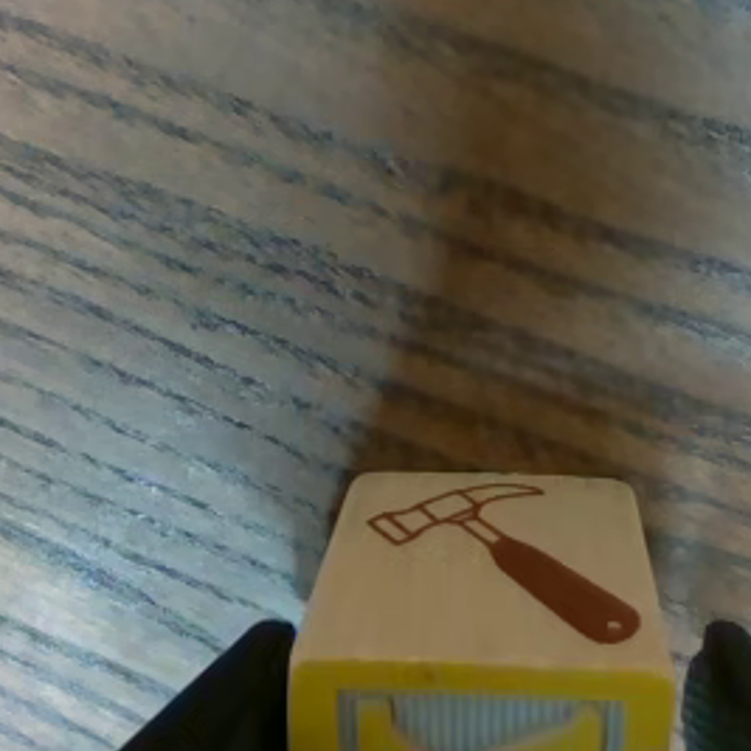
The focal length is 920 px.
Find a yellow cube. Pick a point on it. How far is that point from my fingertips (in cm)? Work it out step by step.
Where the fingertips would meet: pixel (466, 677), depth ≈ 9.5 cm
Yellow cube: pixel (482, 662), depth ≈ 7.3 cm
Ahead = object depth − fingertip depth = 7.3 − 9.5 = -2.2 cm
Right of the fingertips ≈ 0.2 cm
Down from the fingertips ≈ -0.9 cm
Distance = √(ahead² + right² + down²) = √((-2.2)² + 0.2² + (-0.9)²) = 2.4 cm
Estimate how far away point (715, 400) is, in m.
0.09
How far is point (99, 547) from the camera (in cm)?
10.4
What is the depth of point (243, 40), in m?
0.08
